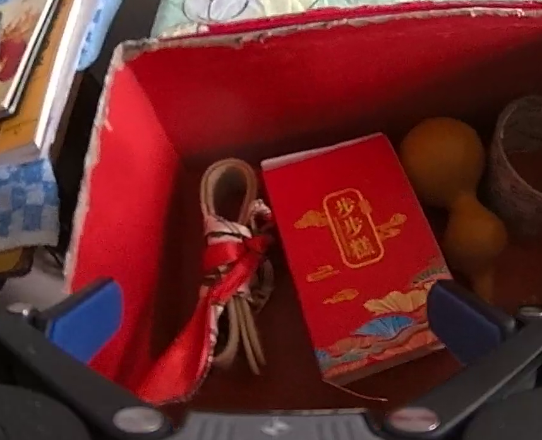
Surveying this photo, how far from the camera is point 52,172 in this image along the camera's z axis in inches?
15.42

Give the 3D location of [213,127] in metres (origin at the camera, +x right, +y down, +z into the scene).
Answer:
(-0.036, -0.058, 0.293)

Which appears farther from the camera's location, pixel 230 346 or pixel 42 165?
pixel 42 165

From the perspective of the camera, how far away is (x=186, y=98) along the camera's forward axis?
10.59 inches

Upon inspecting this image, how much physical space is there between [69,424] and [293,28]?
0.211 meters

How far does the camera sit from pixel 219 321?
0.242 metres

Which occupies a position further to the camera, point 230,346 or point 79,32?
point 79,32

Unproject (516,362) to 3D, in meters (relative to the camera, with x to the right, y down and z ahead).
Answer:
(0.044, 0.027, 0.074)

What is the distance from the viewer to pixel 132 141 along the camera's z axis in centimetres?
24.5

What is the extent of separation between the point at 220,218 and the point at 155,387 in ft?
0.367

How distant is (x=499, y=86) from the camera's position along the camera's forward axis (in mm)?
258

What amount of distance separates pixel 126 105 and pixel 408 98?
164 mm

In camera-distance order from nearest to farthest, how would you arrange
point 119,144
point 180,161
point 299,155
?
point 119,144
point 299,155
point 180,161

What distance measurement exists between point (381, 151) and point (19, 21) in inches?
17.83

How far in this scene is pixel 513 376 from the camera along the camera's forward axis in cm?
7.1

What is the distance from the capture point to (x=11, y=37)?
45.2 cm

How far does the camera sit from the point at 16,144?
15.40 inches
